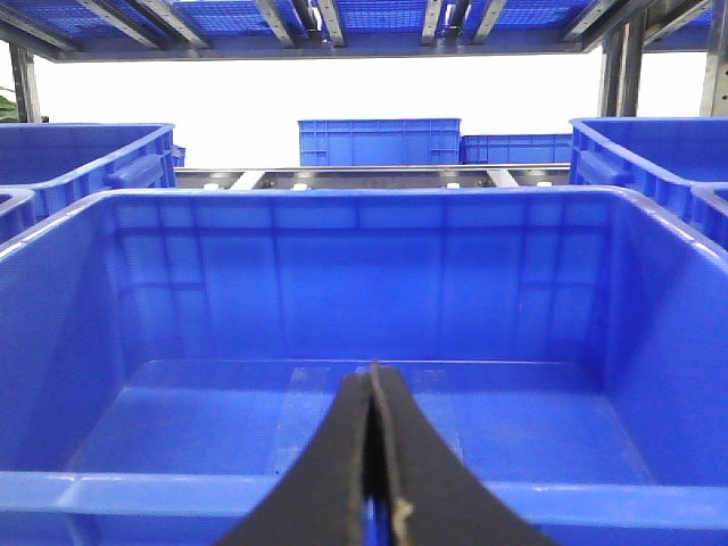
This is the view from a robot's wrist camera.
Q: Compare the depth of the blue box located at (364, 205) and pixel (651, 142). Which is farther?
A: It would be pixel (651, 142).
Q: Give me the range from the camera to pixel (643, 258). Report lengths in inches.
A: It's about 15.7 inches away.
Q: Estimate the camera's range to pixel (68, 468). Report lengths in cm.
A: About 39.3 centimetres.
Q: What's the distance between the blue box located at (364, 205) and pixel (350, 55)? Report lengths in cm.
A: roughly 173.7 centimetres
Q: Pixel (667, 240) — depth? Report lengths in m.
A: It's 0.368 metres away.
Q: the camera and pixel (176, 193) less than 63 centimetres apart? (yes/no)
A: Yes.
